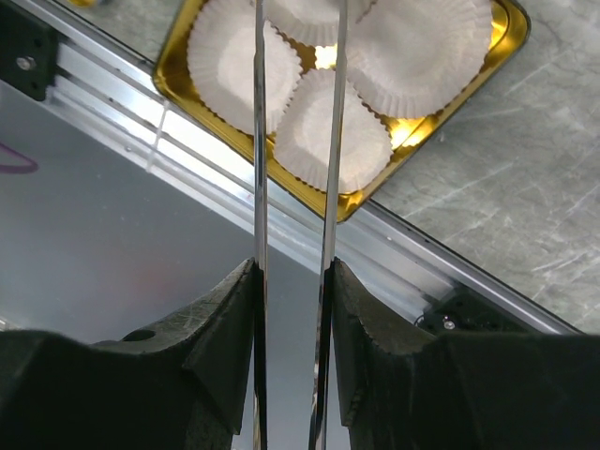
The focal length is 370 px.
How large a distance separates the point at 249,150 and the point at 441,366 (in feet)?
0.870

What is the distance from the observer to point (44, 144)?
0.370 m

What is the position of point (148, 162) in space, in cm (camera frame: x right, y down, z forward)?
(-15.1, -5.8, 35.1)

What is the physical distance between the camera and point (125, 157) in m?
0.355

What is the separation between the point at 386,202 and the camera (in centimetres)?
31.3

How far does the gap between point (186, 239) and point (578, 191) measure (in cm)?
35.1

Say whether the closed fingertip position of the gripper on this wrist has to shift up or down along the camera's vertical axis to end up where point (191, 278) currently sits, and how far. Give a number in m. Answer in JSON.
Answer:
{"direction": "down", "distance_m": 0.045}

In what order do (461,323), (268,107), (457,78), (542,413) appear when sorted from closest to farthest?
(542,413)
(457,78)
(268,107)
(461,323)

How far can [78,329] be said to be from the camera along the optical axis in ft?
1.758

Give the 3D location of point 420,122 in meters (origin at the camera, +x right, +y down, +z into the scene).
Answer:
(0.078, -0.069, 0.253)

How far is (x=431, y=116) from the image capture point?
248mm

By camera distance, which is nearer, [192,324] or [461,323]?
[192,324]

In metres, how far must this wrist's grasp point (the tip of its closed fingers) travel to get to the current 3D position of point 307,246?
0.207

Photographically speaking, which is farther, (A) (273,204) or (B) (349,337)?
(A) (273,204)

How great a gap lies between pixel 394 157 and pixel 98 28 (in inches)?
10.20

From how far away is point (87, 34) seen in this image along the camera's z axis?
0.301 meters

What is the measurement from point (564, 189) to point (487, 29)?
0.136 m

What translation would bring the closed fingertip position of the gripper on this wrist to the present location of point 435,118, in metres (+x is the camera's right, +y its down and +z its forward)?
(0.090, -0.087, 0.092)

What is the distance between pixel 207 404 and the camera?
0.071m

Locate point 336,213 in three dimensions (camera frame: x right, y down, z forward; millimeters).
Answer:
(22, -7, 284)

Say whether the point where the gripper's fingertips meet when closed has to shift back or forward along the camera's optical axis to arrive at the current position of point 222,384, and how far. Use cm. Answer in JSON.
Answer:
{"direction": "back", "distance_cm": 6.6}

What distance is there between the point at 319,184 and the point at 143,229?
0.212 metres

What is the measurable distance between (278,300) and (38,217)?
30.1cm

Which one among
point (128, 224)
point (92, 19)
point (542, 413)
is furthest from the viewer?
point (128, 224)

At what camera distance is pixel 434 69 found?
245 mm

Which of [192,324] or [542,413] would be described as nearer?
[542,413]

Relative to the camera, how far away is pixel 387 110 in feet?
0.835
